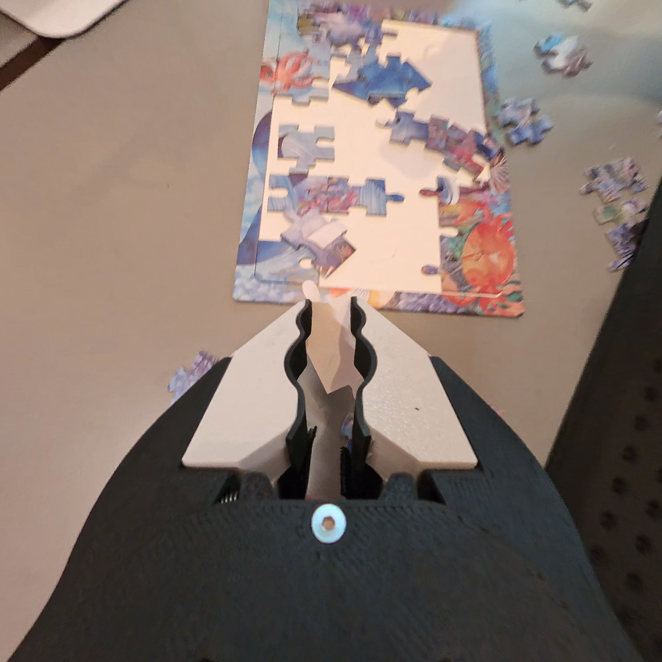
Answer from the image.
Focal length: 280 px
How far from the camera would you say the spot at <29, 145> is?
0.214m
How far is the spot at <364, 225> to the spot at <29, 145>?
0.266m
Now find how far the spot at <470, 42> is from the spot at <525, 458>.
0.379m
